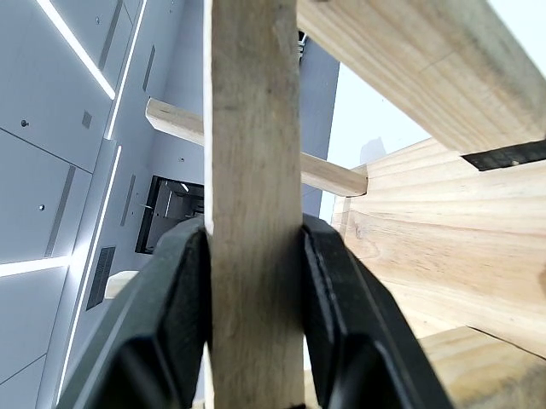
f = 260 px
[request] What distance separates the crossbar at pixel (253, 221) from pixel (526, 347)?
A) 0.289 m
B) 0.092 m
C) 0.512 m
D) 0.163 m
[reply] D)
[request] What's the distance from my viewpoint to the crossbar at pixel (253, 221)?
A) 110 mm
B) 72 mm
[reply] B)
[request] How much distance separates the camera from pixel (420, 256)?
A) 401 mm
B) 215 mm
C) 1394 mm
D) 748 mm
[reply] B)
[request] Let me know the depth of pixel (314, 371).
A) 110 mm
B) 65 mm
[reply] B)
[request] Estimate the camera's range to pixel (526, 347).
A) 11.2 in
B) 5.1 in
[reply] B)
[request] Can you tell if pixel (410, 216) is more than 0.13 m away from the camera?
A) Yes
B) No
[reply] A)
